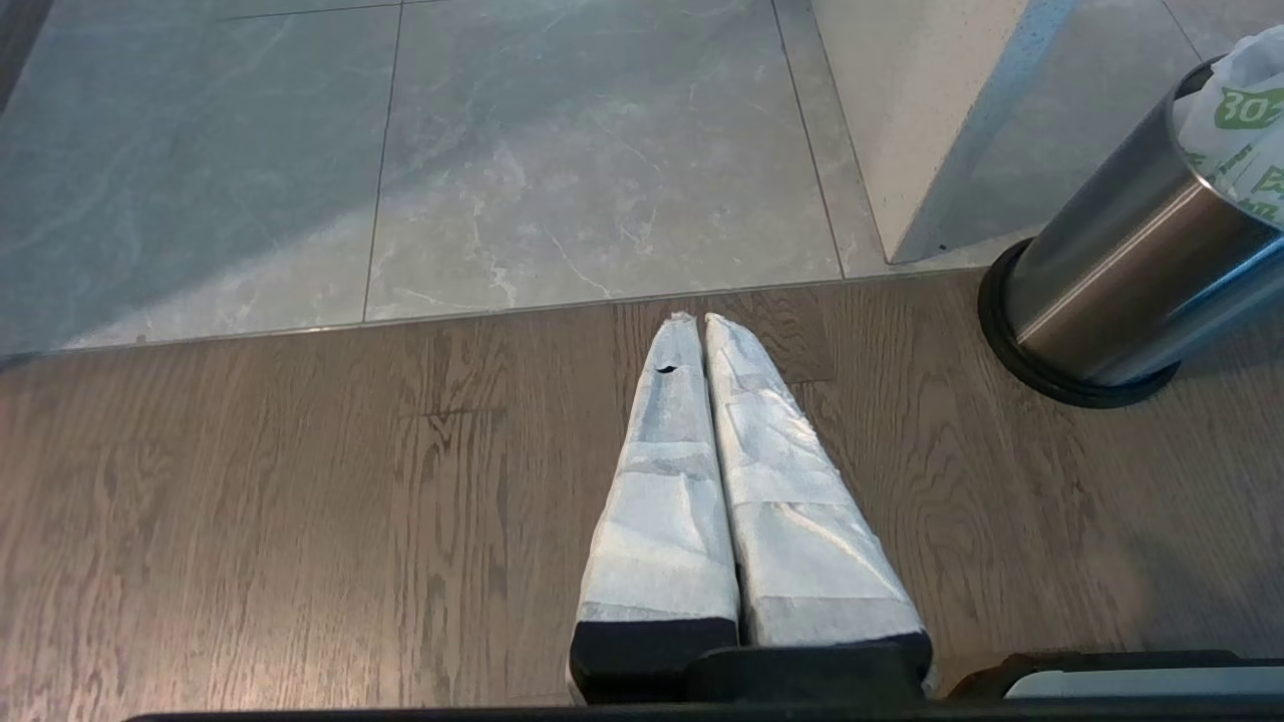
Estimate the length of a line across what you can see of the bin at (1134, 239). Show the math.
Physical span ≈ 18.1 cm
Edges: (1082, 186), (1223, 330)
Apparent span = √((1223 − 1082)² + (330 − 186)²) = 202 px
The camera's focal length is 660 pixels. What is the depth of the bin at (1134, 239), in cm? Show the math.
Distance = focal length × physical span / apparent span = 660 × 18.1 / 202 = 59.1 cm
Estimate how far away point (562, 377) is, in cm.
77.8
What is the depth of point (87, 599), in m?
0.687
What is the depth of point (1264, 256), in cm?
50.4
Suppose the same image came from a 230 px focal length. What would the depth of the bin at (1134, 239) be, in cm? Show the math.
Distance = focal length × physical span / apparent span = 230 × 18.1 / 202 = 20.6 cm
